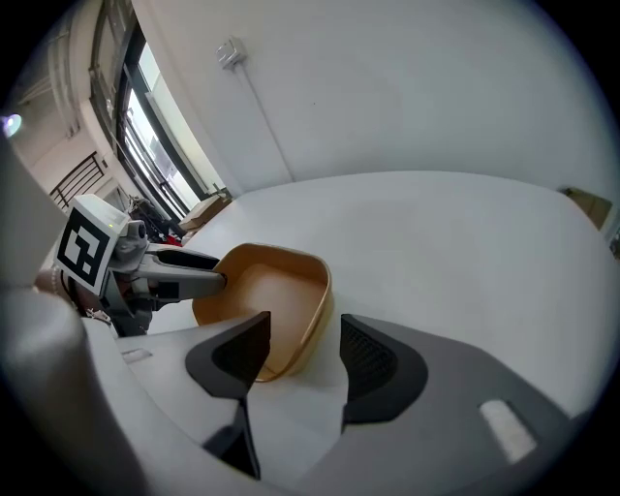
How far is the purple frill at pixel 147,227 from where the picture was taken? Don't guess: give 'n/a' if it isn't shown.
n/a
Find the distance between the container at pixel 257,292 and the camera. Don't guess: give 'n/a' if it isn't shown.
The depth is 17.7 centimeters.
